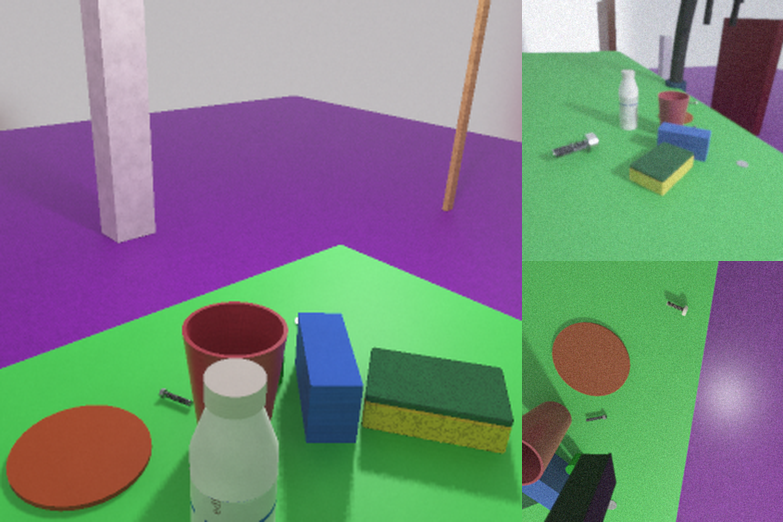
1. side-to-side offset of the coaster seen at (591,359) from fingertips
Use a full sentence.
For the fingers to line up with the coaster seen at (591,359), the hand should shift 14.0 centimetres to the left.
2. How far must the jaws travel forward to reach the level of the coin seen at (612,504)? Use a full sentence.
The axial distance from the jaws to the coin seen at (612,504) is 22.7 centimetres.
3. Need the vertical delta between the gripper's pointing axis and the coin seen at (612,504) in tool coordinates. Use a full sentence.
In the gripper frame, the vertical correction needed to align with the coin seen at (612,504) is 30.3 centimetres down.
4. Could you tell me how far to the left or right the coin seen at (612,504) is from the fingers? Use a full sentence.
The TCP must translate sideways to align with the coin seen at (612,504), by 14.6 centimetres to the left.
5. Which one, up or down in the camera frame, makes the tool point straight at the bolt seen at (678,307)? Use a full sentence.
For the jaws to point directly at the bolt seen at (678,307), the camera frame direction is up.
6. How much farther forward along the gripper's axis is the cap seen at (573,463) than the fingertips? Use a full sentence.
The approach-axis offset between the TCP and the cap seen at (573,463) is 21.1 centimetres.
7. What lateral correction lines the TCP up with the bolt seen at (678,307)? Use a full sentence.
The sideways correction needed to align the end effector with the bolt seen at (678,307) is 2.7 centimetres to the left.
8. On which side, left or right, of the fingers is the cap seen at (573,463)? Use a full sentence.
To center on the cap seen at (573,463), the arm must translate left.
